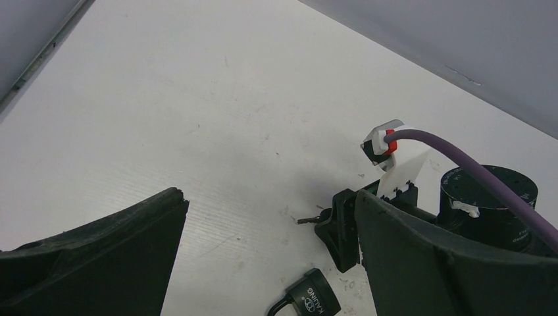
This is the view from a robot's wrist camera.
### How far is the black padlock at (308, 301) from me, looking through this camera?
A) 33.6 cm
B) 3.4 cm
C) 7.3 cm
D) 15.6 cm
A

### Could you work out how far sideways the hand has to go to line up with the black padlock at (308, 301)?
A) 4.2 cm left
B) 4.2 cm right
B

